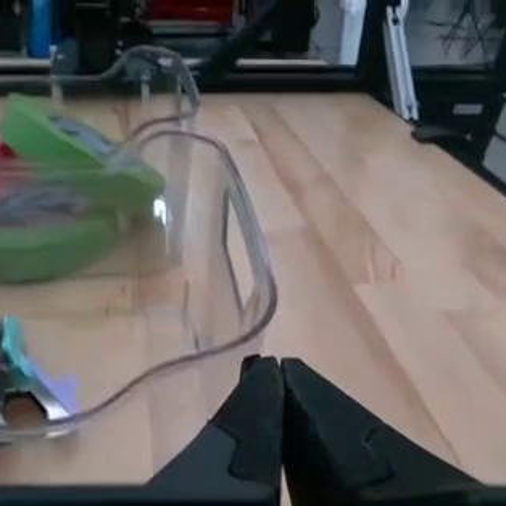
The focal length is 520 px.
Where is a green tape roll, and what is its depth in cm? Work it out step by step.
Position in the image: (45, 136)
Endpoints: (5, 109), (152, 204)
Span in the image = √((152 - 5)² + (204 - 109)²) = 175 px
Real span ≈ 11.4 cm
Distance from the camera = focal length · real span / span in the image = 520 · 11.4 / 175 = 33.9 cm
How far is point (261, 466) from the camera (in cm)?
6.3
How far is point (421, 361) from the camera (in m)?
0.29
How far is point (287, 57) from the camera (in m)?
0.80
